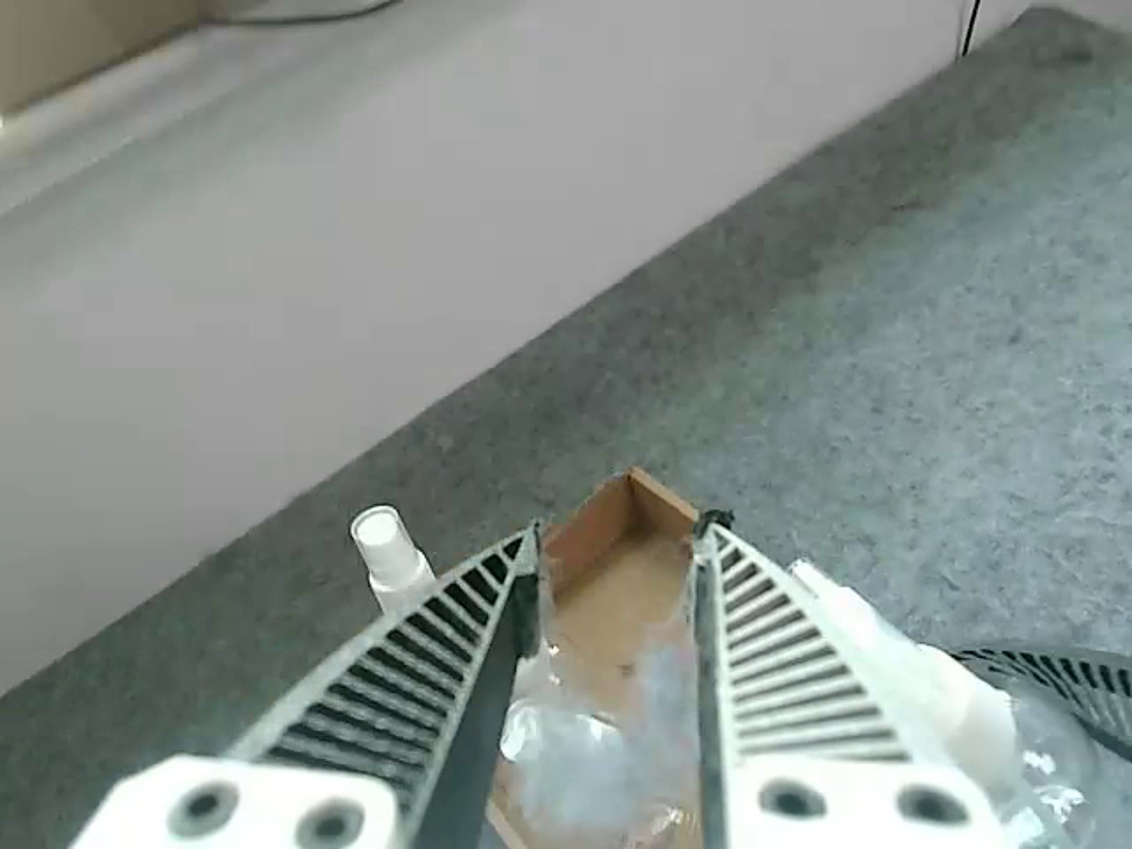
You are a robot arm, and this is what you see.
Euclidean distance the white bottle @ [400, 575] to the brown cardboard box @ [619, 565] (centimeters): 15.1
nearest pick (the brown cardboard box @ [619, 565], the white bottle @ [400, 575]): white bottle
